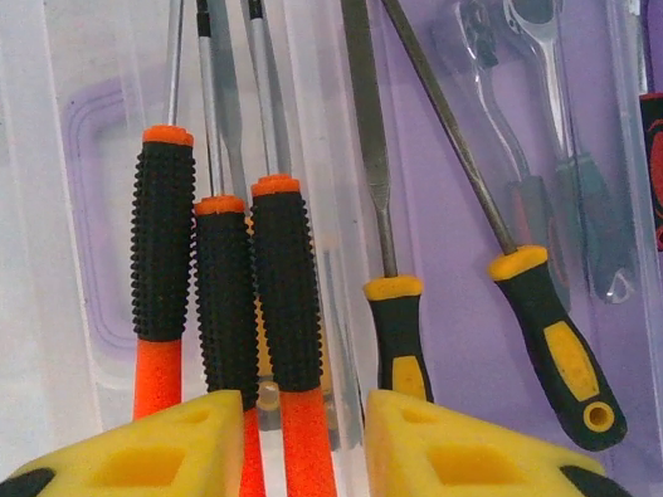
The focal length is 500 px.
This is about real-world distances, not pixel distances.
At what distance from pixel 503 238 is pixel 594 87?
122mm

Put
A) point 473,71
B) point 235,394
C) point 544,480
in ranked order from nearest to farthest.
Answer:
point 544,480 → point 235,394 → point 473,71

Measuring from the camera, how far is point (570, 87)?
0.223 metres

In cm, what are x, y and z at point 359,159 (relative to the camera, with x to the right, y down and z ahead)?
(0.8, -2.7, 15.0)

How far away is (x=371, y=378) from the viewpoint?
151 millimetres

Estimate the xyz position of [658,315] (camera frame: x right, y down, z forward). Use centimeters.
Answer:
(14.3, 2.9, 22.5)

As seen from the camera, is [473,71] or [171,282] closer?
[171,282]

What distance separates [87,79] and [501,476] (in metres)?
0.225

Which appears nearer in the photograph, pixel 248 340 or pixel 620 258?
pixel 248 340

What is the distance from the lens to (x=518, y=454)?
0.226 feet

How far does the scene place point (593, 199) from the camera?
0.220 metres

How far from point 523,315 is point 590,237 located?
0.096 meters

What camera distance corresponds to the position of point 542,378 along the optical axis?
0.148 metres

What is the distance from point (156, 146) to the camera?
0.105 m

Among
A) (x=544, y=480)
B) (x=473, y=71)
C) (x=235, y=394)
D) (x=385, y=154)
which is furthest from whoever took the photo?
(x=473, y=71)

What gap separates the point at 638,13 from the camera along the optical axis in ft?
0.714

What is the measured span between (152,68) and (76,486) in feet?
0.651

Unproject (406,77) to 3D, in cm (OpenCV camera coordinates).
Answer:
(3.4, -7.7, 22.1)

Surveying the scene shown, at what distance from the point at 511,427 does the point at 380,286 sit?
0.135 meters

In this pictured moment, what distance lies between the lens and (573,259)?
22.3 cm

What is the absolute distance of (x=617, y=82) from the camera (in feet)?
0.732

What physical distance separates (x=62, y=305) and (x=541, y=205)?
8.68 inches

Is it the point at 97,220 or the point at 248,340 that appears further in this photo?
the point at 97,220
